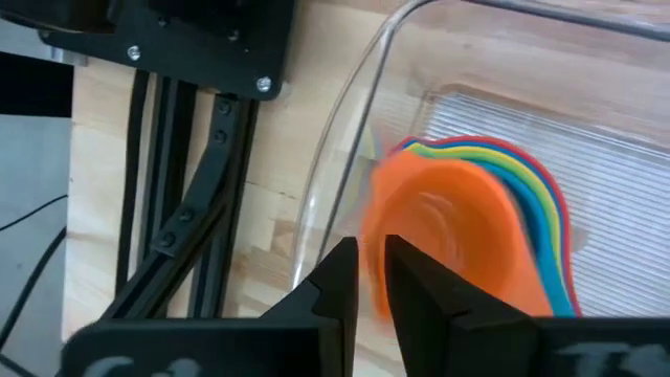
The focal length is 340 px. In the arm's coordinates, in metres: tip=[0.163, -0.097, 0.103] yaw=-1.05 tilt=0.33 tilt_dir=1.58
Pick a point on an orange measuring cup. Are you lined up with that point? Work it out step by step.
Orange measuring cup: pixel (429, 207)
Going straight down, the gripper lands at: (408, 188)
Offset right in the picture: about 0.017 m
Offset up in the picture: about 0.005 m (as if seen from straight overhead; perspective puts the point's pixel below the landing spot)
Picture right, in the arm's axes = (cos(yaw), sin(yaw)) = (cos(-1.05), sin(-1.05)) = (0.498, -0.867)
Picture up, in the arm's axes = (-sin(yaw), cos(yaw)) = (0.867, 0.498)
Move = offset right * picture right + offset up * picture up = 0.017 * (0.498, -0.867) + 0.005 * (0.867, 0.498) = (0.013, -0.012) m
Goal = tip + move = (0.163, -0.097) + (0.013, -0.012) = (0.176, -0.109) m
Length of the move = sqrt(0.013^2 + (-0.012)^2) = 0.018 m
Lined up (within 0.02 m)? 0.018 < 0.02, so yes
